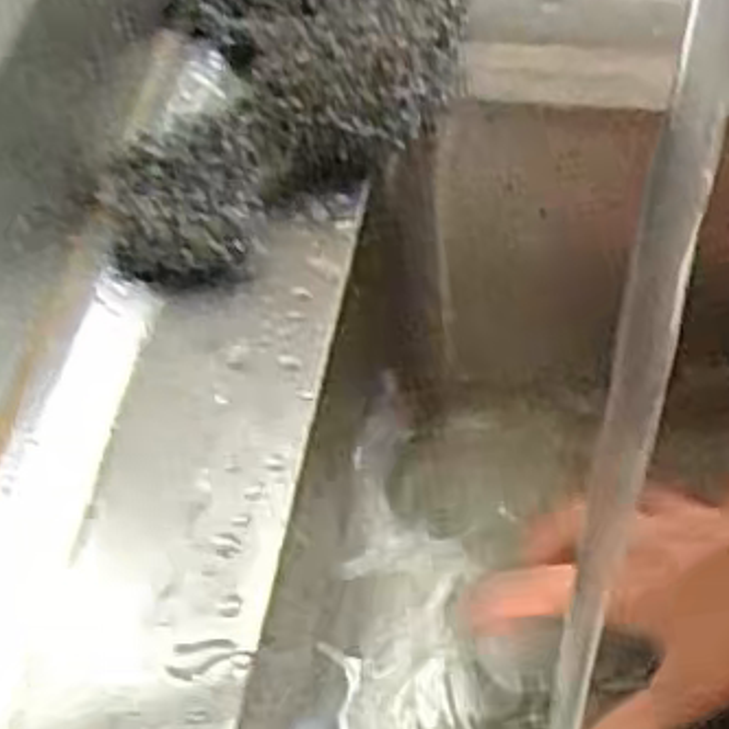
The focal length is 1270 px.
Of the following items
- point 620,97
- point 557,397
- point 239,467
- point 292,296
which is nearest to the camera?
point 239,467

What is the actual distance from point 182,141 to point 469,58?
0.105 metres

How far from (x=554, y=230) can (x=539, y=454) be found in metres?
0.119

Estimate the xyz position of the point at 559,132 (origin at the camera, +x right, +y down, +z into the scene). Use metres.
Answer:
(0.068, -0.081, 0.441)

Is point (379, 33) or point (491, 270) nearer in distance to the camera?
point (379, 33)

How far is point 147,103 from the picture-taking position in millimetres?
434

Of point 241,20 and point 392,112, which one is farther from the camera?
point 241,20

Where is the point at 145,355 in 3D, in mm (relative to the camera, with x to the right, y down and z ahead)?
(-64, -2, 376)

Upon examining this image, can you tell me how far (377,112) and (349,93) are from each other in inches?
0.42

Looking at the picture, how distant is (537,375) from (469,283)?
0.058 m

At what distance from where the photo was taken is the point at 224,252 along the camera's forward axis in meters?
0.387

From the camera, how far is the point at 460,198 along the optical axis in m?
0.471

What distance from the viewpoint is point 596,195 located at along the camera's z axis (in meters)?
0.466

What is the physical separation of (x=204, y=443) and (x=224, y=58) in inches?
6.23

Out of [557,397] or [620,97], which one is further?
[557,397]

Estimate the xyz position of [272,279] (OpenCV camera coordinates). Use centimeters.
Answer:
(-2.8, -2.6, 39.2)

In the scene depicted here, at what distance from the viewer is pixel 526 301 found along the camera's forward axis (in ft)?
1.672

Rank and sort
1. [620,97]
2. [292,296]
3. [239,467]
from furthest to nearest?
[620,97] > [292,296] > [239,467]

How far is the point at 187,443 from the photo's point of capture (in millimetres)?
356

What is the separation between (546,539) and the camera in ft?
1.703

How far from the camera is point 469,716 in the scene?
0.486 meters

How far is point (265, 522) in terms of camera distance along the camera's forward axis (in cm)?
33.7

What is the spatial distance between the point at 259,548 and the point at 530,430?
24.2 centimetres
